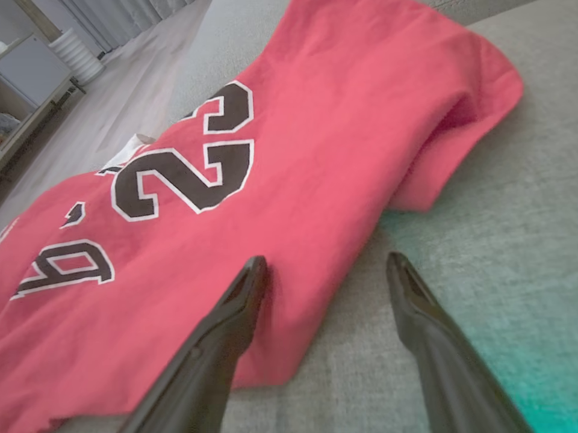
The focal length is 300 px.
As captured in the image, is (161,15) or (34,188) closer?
(34,188)

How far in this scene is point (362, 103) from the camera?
0.423 ft

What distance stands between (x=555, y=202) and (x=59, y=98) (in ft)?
11.404

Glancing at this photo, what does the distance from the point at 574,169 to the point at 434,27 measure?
9.3 cm

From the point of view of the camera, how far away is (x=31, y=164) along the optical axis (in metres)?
2.080

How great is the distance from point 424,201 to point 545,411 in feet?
0.224

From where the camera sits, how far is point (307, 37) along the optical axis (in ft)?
0.630

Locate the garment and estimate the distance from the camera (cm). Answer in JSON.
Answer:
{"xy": [236, 199], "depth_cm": 14.4}

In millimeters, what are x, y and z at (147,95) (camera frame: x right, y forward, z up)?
(-787, 1809, 678)

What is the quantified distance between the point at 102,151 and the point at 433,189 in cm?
177.0

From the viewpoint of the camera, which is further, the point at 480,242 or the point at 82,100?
the point at 82,100

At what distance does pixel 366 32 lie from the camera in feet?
0.543

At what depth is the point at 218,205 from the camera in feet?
0.505

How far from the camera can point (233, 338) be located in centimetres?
8.0

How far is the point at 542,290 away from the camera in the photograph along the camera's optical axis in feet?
0.240

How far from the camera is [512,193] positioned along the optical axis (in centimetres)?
9.4

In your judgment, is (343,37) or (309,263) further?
(343,37)

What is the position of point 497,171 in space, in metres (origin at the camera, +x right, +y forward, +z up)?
(0.076, 0.102, 0.017)
